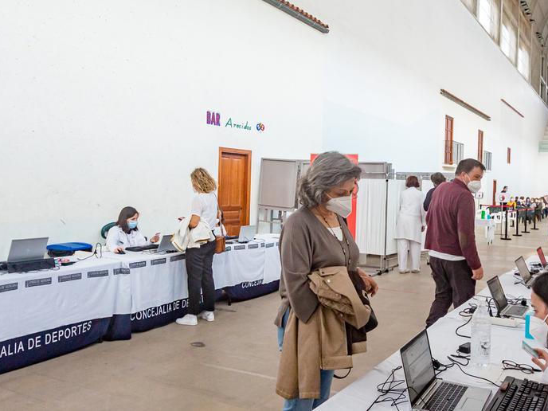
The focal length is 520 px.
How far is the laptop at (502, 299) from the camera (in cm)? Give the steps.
Edge pixels: (497, 275), (509, 318)
True size ≈ 26.9 cm
Size in pixels = sqrt((509 - 497)^2 + (318 - 275)^2) = 45 px
Distance from the camera = focal length * true size / size in pixels = 520 * 26.9 / 45 = 310.8 cm
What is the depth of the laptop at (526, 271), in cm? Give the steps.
Edge pixels: (514, 259), (530, 284)
True size ≈ 23.1 cm
Size in pixels = sqrt((530 - 514)^2 + (284 - 259)^2) = 30 px
Distance from the camera = focal length * true size / size in pixels = 520 * 23.1 / 30 = 400.4 cm
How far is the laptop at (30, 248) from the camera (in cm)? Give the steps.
Edge pixels: (8, 253), (47, 250)
True size ≈ 30.4 cm
Size in pixels = sqrt((47 - 8)^2 + (253 - 250)^2) = 39 px
Distance from the camera = focal length * true size / size in pixels = 520 * 30.4 / 39 = 405.3 cm
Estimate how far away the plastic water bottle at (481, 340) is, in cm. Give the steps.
Edge pixels: (480, 303), (480, 368)
True size ≈ 28.1 cm
Size in pixels = 368 - 303 = 65 px
Distance from the camera = focal length * true size / size in pixels = 520 * 28.1 / 65 = 224.8 cm
